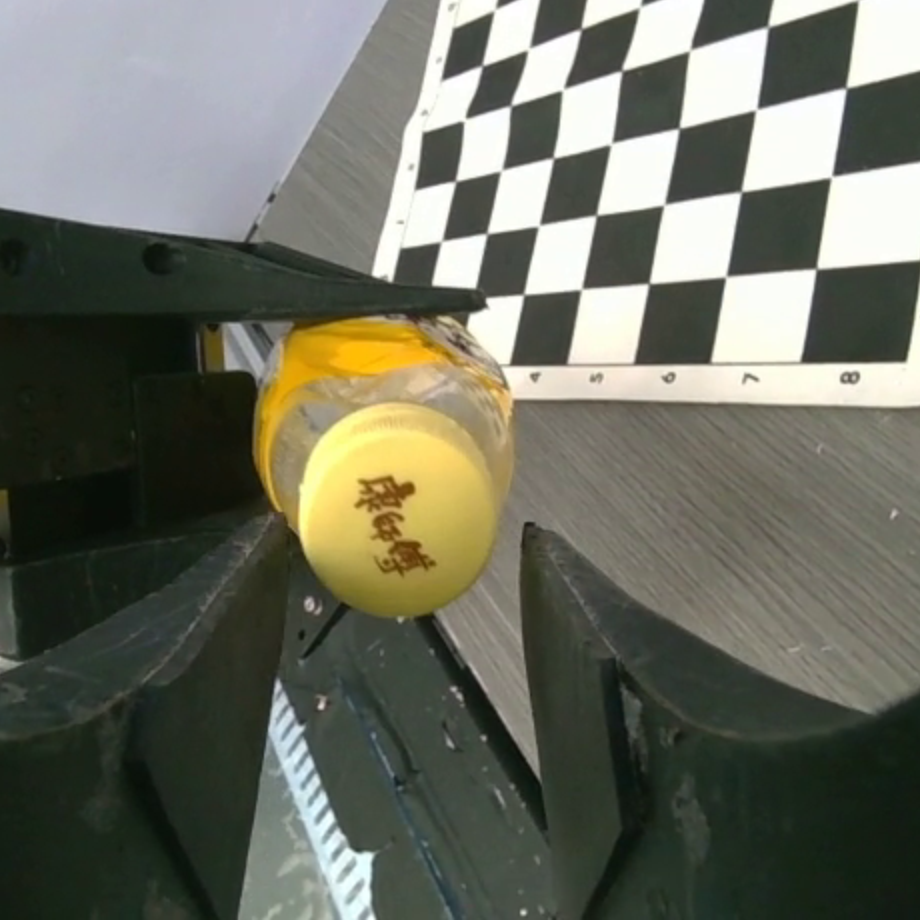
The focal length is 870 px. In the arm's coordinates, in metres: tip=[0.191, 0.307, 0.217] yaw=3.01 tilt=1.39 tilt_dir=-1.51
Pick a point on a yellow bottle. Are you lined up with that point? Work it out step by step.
Yellow bottle: at (427, 451)
Spot straight below the gripper: (869, 674)
Offset right in the image ~ 0.025 m, ignoring height (the point only appears left of the landing spot because of the viewpoint)
Offset up in the image ~ 0.004 m
Image right, in the arm's axes = (cos(yaw), sin(yaw)) = (cos(3.01), sin(3.01)) = (-0.991, 0.131)
Image up, in the arm's axes = (-sin(yaw), cos(yaw)) = (-0.131, -0.991)
Move = offset right * image right + offset up * image up = 0.025 * (-0.991, 0.131) + 0.004 * (-0.131, -0.991) = (-0.025, -0.001) m
Goal = tip + move = (0.191, 0.307) + (-0.025, -0.001) = (0.166, 0.306) m
Length of the move = sqrt((-0.025)**2 + (-0.001)**2) = 0.025 m
Lined up (within 0.02 m)? 0.025 >= 0.02, so no
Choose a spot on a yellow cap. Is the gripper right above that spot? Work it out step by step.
Yellow cap: at (397, 519)
Spot straight below the gripper: (869, 674)
Offset right in the image ~ 0.018 m, ignoring height (the point only appears left of the landing spot because of the viewpoint)
Offset up in the image ~ -0.004 m
Image right, in the arm's axes = (cos(yaw), sin(yaw)) = (cos(3.01), sin(3.01)) = (-0.991, 0.131)
Image up, in the arm's axes = (-sin(yaw), cos(yaw)) = (-0.131, -0.991)
Move = offset right * image right + offset up * image up = 0.018 * (-0.991, 0.131) + (-0.004) * (-0.131, -0.991) = (-0.017, 0.006) m
Goal = tip + move = (0.191, 0.307) + (-0.017, 0.006) = (0.174, 0.313) m
Length of the move = sqrt((-0.017)**2 + 0.006**2) = 0.018 m
Lined up (within 0.02 m)? 0.018 < 0.02, so yes
